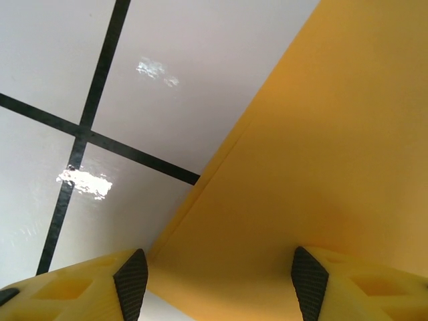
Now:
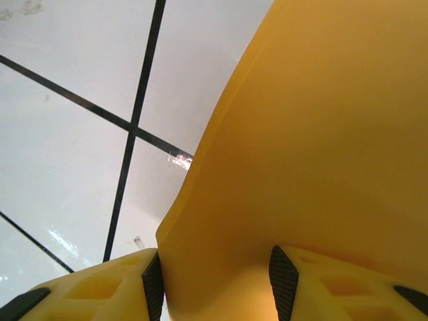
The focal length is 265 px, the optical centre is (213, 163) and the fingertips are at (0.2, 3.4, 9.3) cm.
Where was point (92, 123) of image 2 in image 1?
[14, 123]
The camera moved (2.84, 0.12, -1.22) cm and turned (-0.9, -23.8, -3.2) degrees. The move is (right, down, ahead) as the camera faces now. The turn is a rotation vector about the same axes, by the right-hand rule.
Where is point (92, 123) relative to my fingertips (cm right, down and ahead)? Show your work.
Same point in image 1: (14, 123)
Lens distortion: small
Corrected for the turn = (14, 123) rotated by (0.9, 23.8, 3.2) degrees = (153, 120)
Parallax in x = 153 − 92 = 61 px
Pixels from centre = 153 − 213 = -60 px
Depth = (focal length × move right − pixels from centre × move ahead) ÷ parallax = (265 × 2.84 − (-60) × (-1.22)) ÷ 61 = (752.6 − 73.2) ÷ 61 = 679.4 ÷ 61 = 11.1 cm
Right of the camera = (x − centre x) × depth ÷ focal length = (92 − 213) × 11.1 ÷ 265 = -5.1 cm
Down from the camera = (y − centre y) × depth ÷ focal length = (123 − 163) × 11.1 ÷ 265 = -1.7 cm
Offset = (right, down, depth) − fingertips = (-5.1, -1.7, 11.1) − (0.2, 3.4, 9.3) = (-5.3, -5.1, 1.8) cm
Would closing now pinch that exact spot? no
